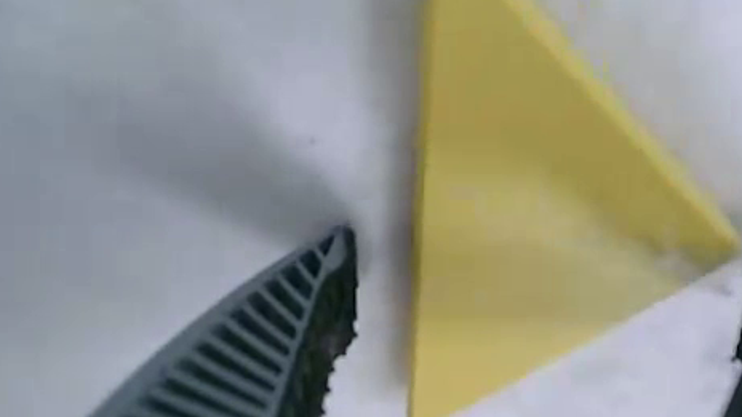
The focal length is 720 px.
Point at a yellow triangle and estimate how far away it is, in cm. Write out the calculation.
Position in the image: (549, 198)
Edges: (418, 167), (686, 176)
Span in the image = √((686 − 418)² + (176 − 167)²) = 268 px
Real span ≈ 4.2 cm
Depth = focal length × real span / span in the image = 720 × 4.2 / 268 = 11.3 cm
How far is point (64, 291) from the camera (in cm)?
12.9
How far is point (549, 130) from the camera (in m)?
0.106
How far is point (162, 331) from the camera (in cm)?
13.4
